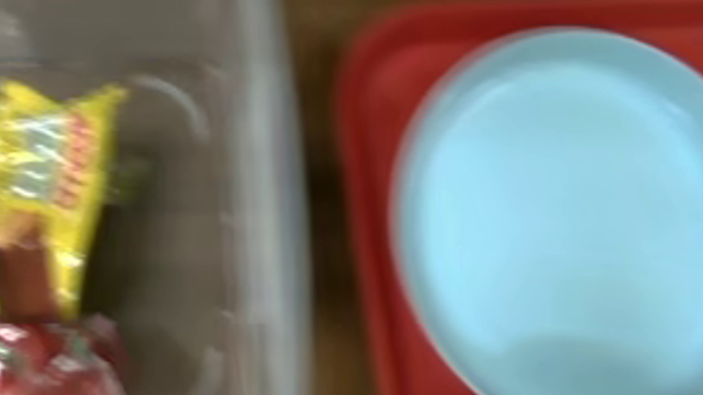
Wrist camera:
Who is nearer to the camera, point <137, 10> or point <496, 93>?
Options: point <496, 93> | point <137, 10>
-> point <137, 10>
Note to self: check how much farther point <456, 10> is from the camera than point <203, 3>.
Options: 11.8 cm | 5.9 cm
-> 5.9 cm
Compute the depth of point <365, 312> in camera coordinates.
Options: 16.3 cm | 4.2 cm | 8.2 cm | 32.1 cm
-> 32.1 cm
Is it more than 10 cm from the camera to point <327, 327>?
Options: Yes | No
-> Yes
Tell me how far it is between point <327, 327> and point <137, 10>.
Options: 14.5 cm | 30.0 cm | 20.8 cm | 43.1 cm
-> 14.5 cm
If I'm looking through this camera, how far away is point <349, 243>?
Options: 33.3 cm | 50.2 cm
-> 33.3 cm
How far apart, point to point, are point <349, 243> and point <203, 3>?
Options: 2.7 cm | 1.3 cm | 5.5 cm | 11.4 cm
-> 11.4 cm
